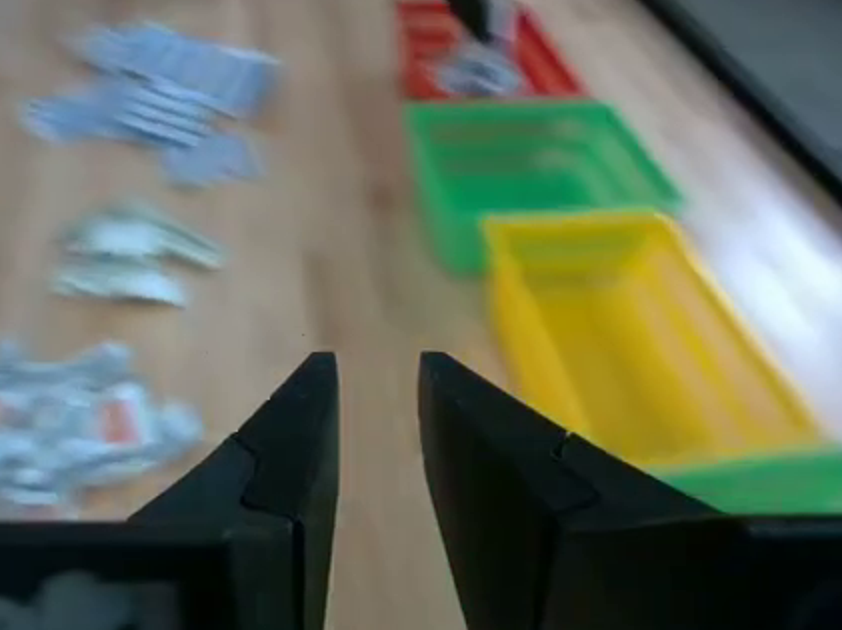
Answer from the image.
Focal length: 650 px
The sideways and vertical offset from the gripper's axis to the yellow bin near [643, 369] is 6.6 in right and 4.9 in down.
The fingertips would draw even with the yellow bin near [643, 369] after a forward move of 9.2 in.
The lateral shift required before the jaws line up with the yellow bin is 6.6 in right.
